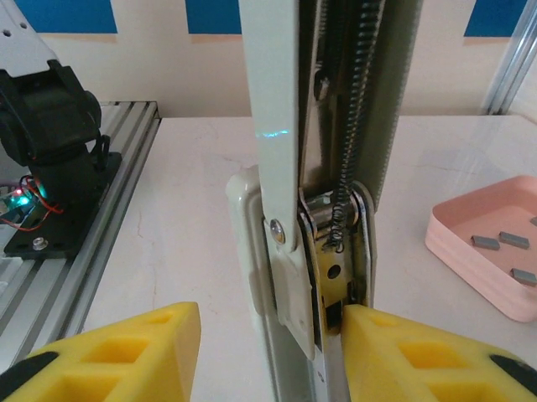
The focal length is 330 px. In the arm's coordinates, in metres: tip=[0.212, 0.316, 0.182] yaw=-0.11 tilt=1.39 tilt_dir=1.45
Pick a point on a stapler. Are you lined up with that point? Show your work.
Stapler: pixel (281, 167)
Where the gripper would land, going straight down: (271, 318)
Offset right in the picture ≈ -0.001 m
Offset up in the picture ≈ 0.003 m
Picture right, in the arm's axes = (cos(yaw), sin(yaw)) = (cos(-0.11), sin(-0.11)) = (0.994, -0.110)
Picture up, in the arm's axes = (-sin(yaw), cos(yaw)) = (0.110, 0.994)
Move = offset right * picture right + offset up * picture up = -0.001 * (0.994, -0.110) + 0.003 * (0.110, 0.994) = (-0.001, 0.003) m
New position = tip + move = (0.212, 0.316) + (-0.001, 0.003) = (0.211, 0.319) m
Distance to move = sqrt((-0.001)^2 + 0.003^2) = 0.003 m
Lined up (within 0.02 m)? 0.003 < 0.02, so yes
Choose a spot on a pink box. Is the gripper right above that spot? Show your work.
Pink box: pixel (478, 255)
Where the gripper would land, going straight down: (271, 318)
Offset right in the picture ≈ 0.192 m
Offset up in the picture ≈ 0.150 m
Picture right, in the arm's axes = (cos(yaw), sin(yaw)) = (cos(-0.11), sin(-0.11)) = (0.994, -0.110)
Picture up, in the arm's axes = (-sin(yaw), cos(yaw)) = (0.110, 0.994)
Move = offset right * picture right + offset up * picture up = 0.192 * (0.994, -0.110) + 0.150 * (0.110, 0.994) = (0.207, 0.128) m
New position = tip + move = (0.212, 0.316) + (0.207, 0.128) = (0.419, 0.444) m
Distance to move = sqrt(0.207^2 + 0.128^2) = 0.243 m
Lined up (within 0.02 m)? 0.243 >= 0.02, so no
